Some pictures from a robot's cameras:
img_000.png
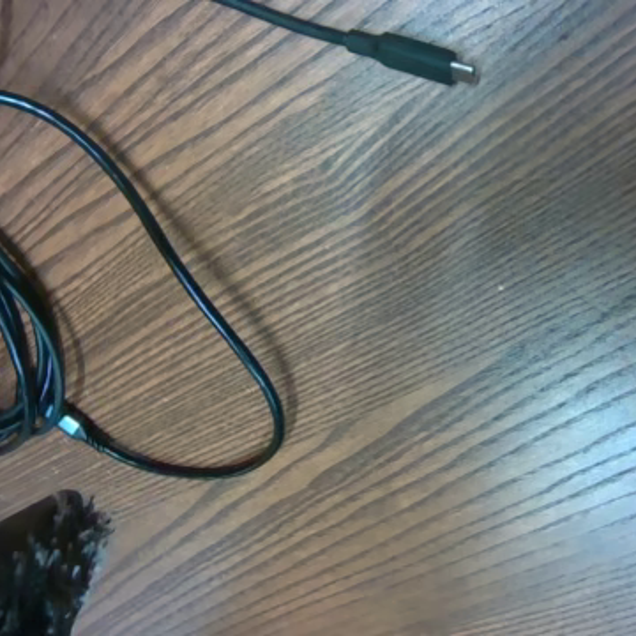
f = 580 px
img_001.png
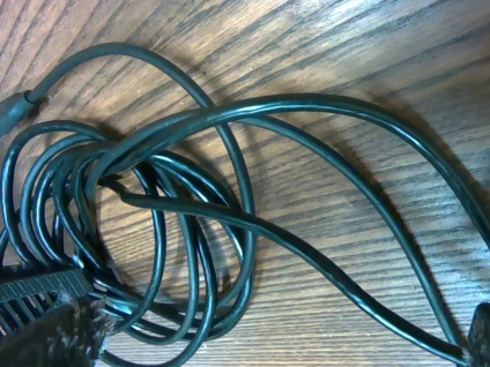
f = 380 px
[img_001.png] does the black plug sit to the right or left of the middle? Left
